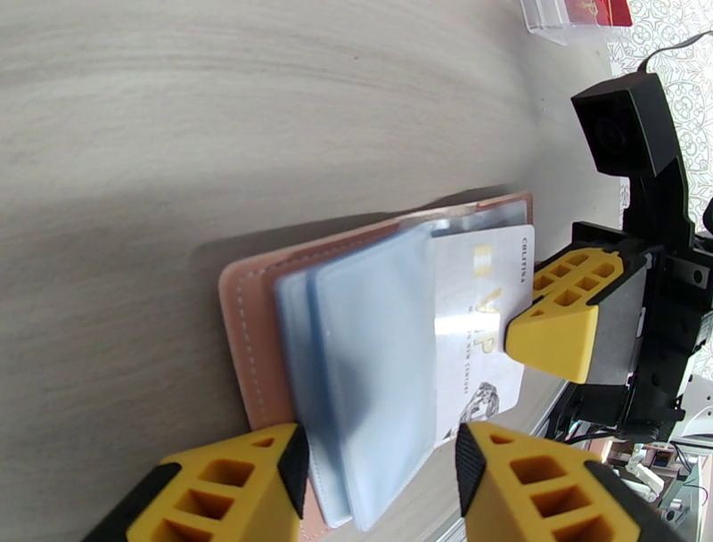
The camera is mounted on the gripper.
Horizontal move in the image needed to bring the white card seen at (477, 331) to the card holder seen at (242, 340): left.
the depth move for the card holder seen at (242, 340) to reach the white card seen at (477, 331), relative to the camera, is farther
